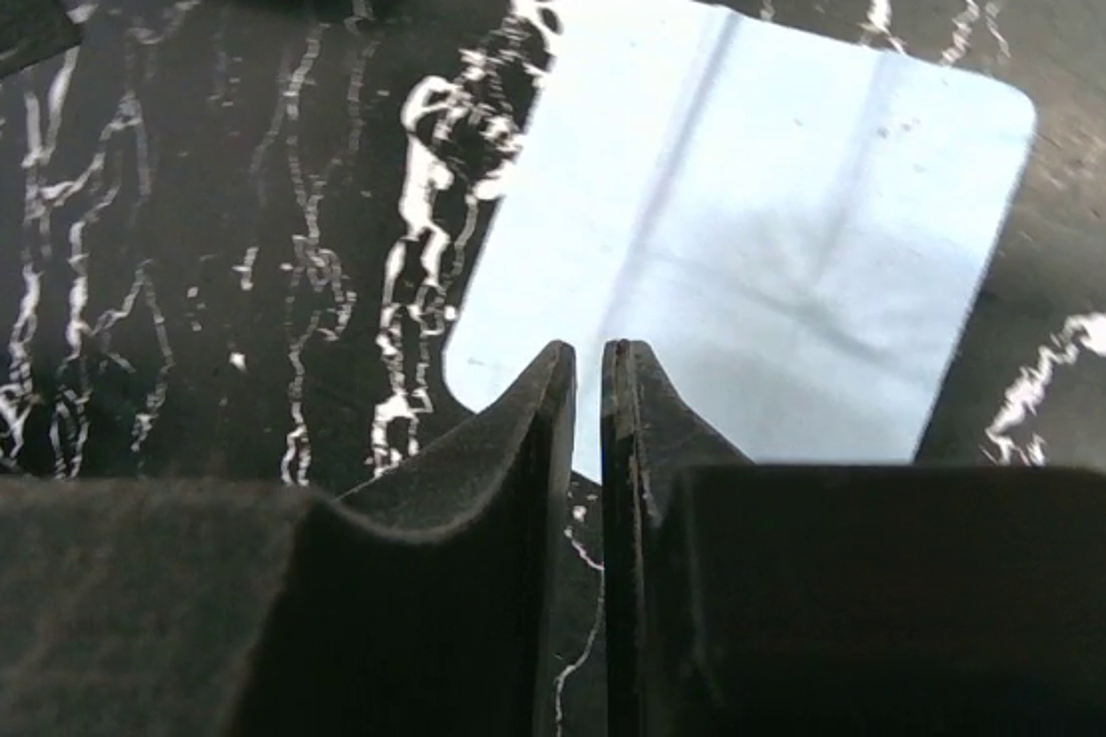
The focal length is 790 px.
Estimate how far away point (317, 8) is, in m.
0.266
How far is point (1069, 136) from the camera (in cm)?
17.6
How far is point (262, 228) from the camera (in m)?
0.280
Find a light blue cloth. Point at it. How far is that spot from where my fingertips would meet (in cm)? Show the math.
Where the fingertips would meet: pixel (588, 354), depth ~ 14.9 cm
Light blue cloth: pixel (764, 200), depth ~ 20.5 cm
Ahead = object depth - fingertip depth = 20.5 - 14.9 = 5.6 cm
Right of the fingertips ~ 4.3 cm
Down from the fingertips ~ -3.4 cm
Straight-line distance = sqrt(ahead**2 + right**2 + down**2) = sqrt(5.6**2 + 4.3**2 + (-3.4)**2) = 7.8 cm
